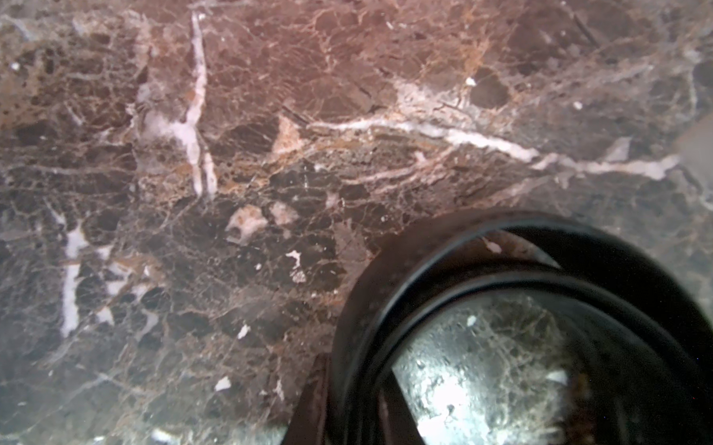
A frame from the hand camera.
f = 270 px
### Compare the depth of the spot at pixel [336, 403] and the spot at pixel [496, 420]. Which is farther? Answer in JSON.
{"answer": "spot at pixel [496, 420]"}

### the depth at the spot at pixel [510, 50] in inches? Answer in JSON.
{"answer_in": 4.2}

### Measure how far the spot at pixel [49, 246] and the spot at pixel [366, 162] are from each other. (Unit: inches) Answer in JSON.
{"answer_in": 4.9}

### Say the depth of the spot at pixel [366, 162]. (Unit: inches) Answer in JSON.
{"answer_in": 4.1}

